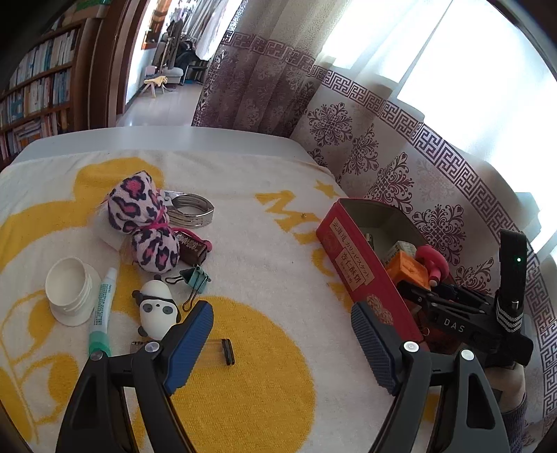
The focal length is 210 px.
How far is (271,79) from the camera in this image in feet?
1.341

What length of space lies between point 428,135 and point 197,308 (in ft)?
1.263

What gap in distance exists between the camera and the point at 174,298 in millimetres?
168

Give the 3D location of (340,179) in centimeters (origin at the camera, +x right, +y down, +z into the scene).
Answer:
(14.5, -16.3, 50.1)

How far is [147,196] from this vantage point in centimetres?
14.2

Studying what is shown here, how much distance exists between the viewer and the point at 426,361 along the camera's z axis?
56 mm

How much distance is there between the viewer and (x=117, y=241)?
0.154 metres

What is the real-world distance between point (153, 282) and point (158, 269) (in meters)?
0.016

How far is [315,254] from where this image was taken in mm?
271

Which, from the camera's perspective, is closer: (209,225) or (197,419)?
(197,419)

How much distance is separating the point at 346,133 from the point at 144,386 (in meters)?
0.617

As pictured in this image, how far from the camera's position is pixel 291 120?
58.6 centimetres

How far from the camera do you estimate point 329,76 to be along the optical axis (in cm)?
40.6

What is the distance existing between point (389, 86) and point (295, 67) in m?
0.244

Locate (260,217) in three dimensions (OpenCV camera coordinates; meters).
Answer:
(-0.028, -0.037, 0.279)

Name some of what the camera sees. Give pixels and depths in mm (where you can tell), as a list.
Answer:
- teal binder clip (197, 279): 166 mm
- white lid (70, 289)
- green-capped tube (101, 314)
- small vial (218, 350): 150 mm
- metal clip (191, 209)
- patterned curtain (400, 157): 317 mm

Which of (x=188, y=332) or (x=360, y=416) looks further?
(x=360, y=416)

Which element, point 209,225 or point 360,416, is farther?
point 209,225
